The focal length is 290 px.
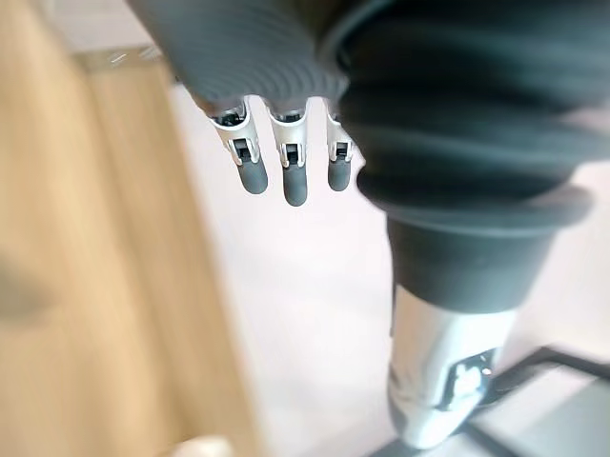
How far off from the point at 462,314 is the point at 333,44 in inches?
2.52

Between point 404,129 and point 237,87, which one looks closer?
point 404,129

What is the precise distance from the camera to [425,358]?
0.076 meters

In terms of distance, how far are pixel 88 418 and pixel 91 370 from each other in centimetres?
2.6

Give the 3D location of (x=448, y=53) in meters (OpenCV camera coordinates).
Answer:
(0.020, -0.027, 0.043)

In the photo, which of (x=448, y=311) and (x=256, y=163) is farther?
(x=256, y=163)

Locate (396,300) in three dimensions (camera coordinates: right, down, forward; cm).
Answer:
(2.3, 1.8, 8.0)

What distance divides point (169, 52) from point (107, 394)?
210 mm

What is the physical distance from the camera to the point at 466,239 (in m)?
0.058

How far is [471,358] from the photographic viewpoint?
0.072 m

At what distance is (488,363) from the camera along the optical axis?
7.4cm

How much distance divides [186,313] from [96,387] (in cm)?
8.5

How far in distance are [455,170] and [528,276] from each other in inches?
1.16

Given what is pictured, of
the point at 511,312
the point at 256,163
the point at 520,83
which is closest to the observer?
the point at 520,83

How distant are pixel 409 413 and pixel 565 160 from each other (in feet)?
0.268

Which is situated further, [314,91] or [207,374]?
[207,374]

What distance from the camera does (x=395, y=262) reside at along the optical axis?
0.250 ft

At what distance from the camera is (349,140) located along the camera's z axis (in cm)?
12.6

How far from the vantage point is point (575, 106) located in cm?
4.4

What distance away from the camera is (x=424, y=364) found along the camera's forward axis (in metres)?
0.076

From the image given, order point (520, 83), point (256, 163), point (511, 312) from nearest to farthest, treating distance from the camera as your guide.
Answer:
point (520, 83) → point (511, 312) → point (256, 163)

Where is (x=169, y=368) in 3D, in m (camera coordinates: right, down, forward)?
(-0.123, 0.113, 0.246)

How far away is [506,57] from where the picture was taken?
0.041 meters
